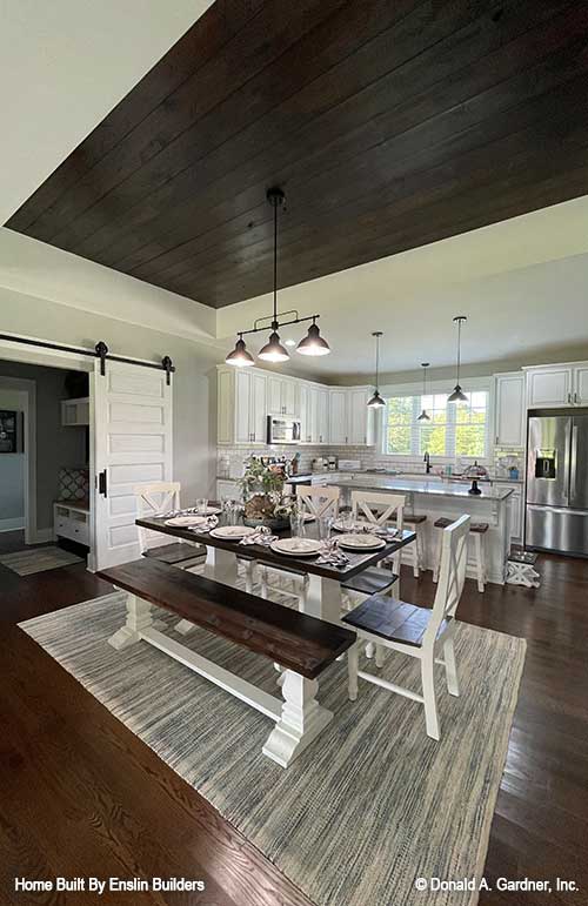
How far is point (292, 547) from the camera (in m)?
2.271
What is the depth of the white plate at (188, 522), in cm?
290.4
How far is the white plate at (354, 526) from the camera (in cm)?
276.4
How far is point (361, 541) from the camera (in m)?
2.363
